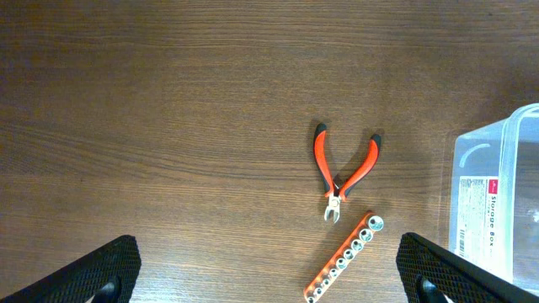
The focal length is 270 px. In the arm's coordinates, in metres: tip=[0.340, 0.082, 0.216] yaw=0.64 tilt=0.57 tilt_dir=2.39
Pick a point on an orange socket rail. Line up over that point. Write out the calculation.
Orange socket rail: pixel (371, 222)
Spot straight below the gripper: (291, 201)
Gap right in the picture ≈ 0.088 m
Gap up in the picture ≈ -0.021 m
Picture right, in the arm's axes = (cos(yaw), sin(yaw)) = (cos(0.64), sin(0.64)) = (0.802, 0.597)
Picture up, in the arm's axes = (-sin(yaw), cos(yaw)) = (-0.597, 0.802)
Move = gap right · picture right + gap up · picture up = 0.088 · (0.802, 0.597) + (-0.021) · (-0.597, 0.802) = (0.083, 0.036) m
Goal = tip + move = (0.340, 0.082) + (0.083, 0.036) = (0.423, 0.118) m
Length of the move = √(0.083² + 0.036²) = 0.090 m
Lined up before the move (within 0.02 m)? 0.090 ≥ 0.02, so no
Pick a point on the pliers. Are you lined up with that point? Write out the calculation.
Pliers: pixel (338, 194)
Spot straight below the gripper: (291, 201)
Gap right in the picture ≈ 0.052 m
Gap up in the picture ≈ 0.010 m
Picture right, in the arm's axes = (cos(yaw), sin(yaw)) = (cos(0.64), sin(0.64)) = (0.802, 0.597)
Picture up, in the arm's axes = (-sin(yaw), cos(yaw)) = (-0.597, 0.802)
Move = gap right · picture right + gap up · picture up = 0.052 · (0.802, 0.597) + 0.010 · (-0.597, 0.802) = (0.036, 0.039) m
Goal = tip + move = (0.340, 0.082) + (0.036, 0.039) = (0.376, 0.121) m
Length of the move = √(0.036² + 0.039²) = 0.053 m
Lined up (within 0.02 m)? 0.053 ≥ 0.02, so no
